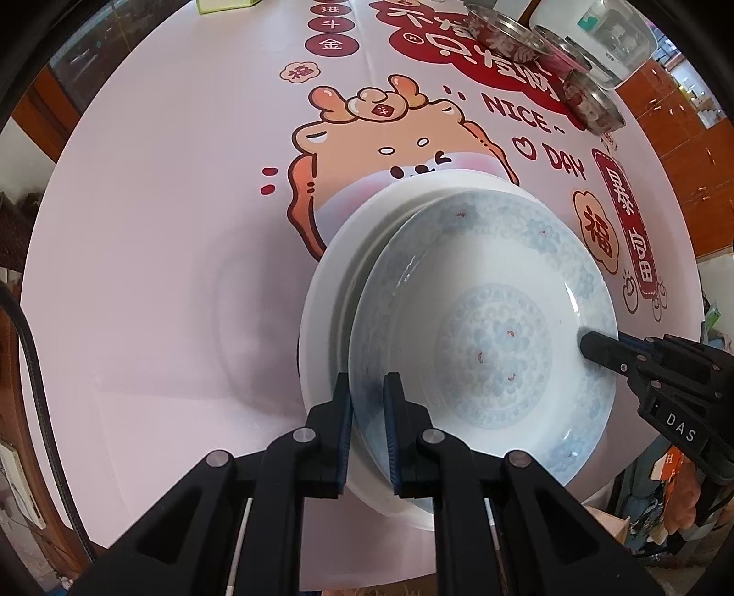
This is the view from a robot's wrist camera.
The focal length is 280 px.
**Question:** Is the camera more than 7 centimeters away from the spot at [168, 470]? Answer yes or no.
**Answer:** Yes

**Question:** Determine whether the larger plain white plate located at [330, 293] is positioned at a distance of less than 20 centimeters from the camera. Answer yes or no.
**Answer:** Yes

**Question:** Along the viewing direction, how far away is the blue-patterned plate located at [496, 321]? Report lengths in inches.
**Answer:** 5.7 inches

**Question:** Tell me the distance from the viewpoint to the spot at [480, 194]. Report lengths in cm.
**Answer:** 13.5 centimeters

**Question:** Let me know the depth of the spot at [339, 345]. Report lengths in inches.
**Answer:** 5.2 inches

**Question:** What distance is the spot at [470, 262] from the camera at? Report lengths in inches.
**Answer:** 5.6 inches

